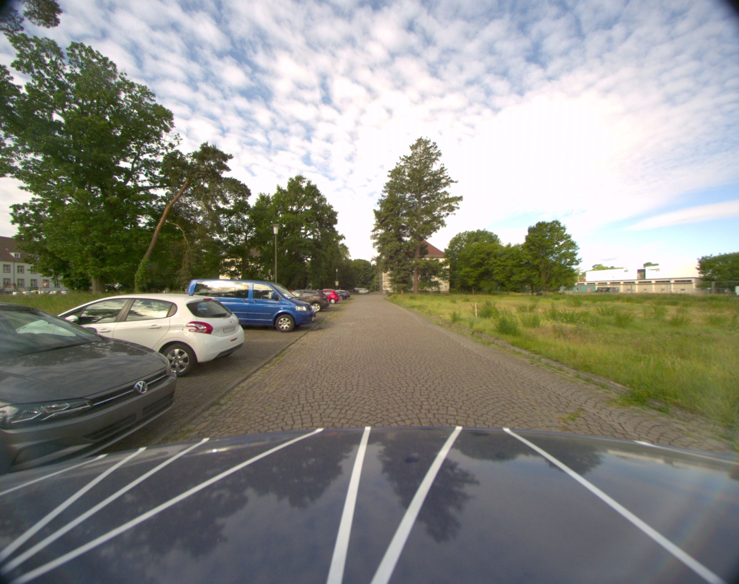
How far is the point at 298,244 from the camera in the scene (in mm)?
55663

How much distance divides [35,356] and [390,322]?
11611 millimetres

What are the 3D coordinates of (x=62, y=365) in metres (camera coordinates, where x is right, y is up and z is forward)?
(-3.21, -0.77, 2.81)

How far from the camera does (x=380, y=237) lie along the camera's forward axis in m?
50.2

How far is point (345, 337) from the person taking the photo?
9321 mm

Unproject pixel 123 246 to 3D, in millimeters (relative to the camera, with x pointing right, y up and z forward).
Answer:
(-27489, 5092, 30057)

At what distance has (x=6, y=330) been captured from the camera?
3.02m

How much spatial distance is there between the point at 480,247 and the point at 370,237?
22.2m

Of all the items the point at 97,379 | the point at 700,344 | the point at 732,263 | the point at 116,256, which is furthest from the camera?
the point at 732,263

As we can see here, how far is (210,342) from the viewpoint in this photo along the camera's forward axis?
16.6 feet

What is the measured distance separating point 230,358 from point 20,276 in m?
117

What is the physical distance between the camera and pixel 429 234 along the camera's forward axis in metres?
50.5

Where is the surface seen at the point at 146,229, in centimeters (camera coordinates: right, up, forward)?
(-2687, 752, 3242)

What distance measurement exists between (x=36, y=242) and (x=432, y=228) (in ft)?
209

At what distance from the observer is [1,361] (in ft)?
8.79

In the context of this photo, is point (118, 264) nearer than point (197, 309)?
No

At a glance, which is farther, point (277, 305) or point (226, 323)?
point (277, 305)

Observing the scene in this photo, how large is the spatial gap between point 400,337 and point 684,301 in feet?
95.8

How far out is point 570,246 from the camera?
37.0 metres

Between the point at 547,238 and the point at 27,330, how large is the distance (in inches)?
1800

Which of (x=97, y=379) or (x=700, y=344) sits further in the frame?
(x=700, y=344)

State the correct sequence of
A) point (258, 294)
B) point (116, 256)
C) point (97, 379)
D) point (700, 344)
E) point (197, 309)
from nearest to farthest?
point (97, 379)
point (197, 309)
point (700, 344)
point (258, 294)
point (116, 256)

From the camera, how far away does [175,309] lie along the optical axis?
5.02 m
